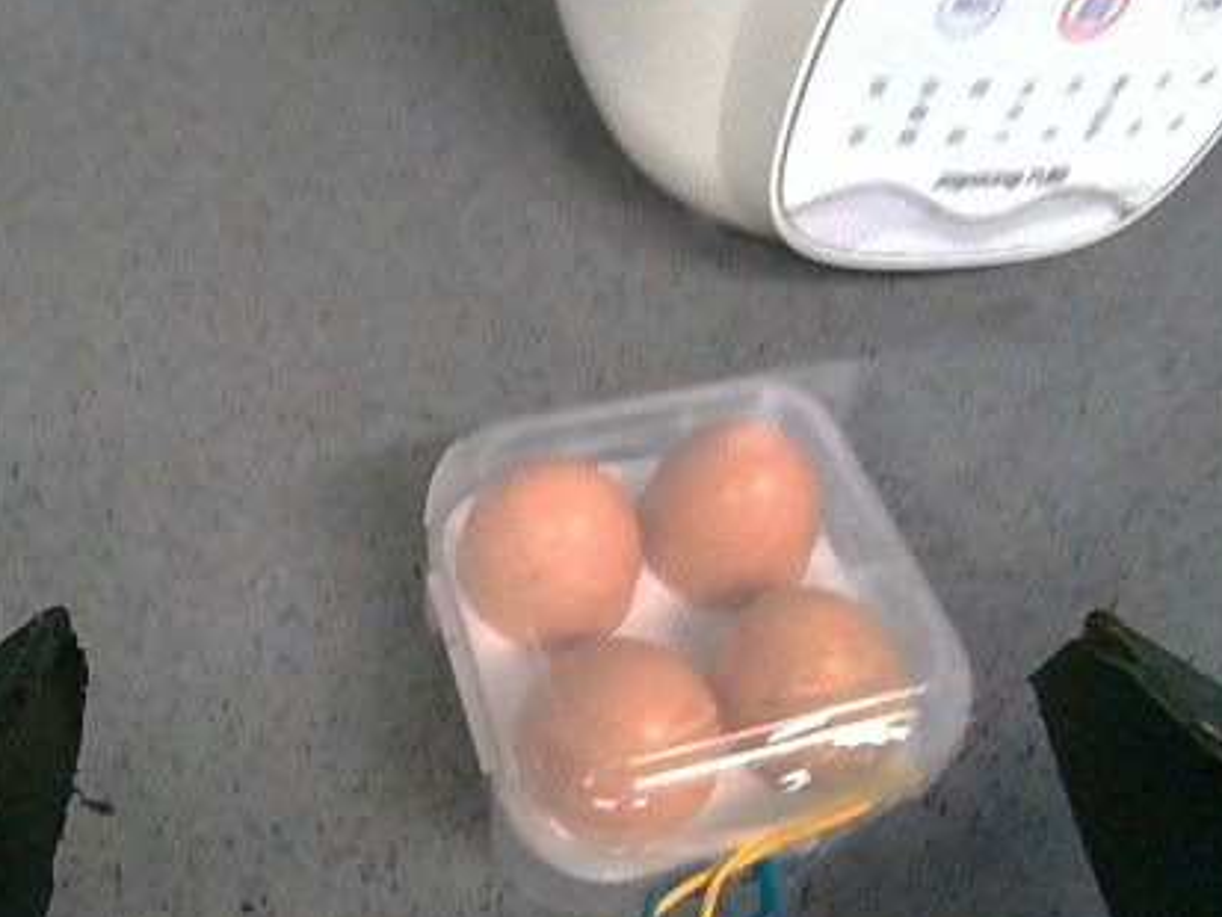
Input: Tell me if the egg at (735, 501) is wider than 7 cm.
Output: No
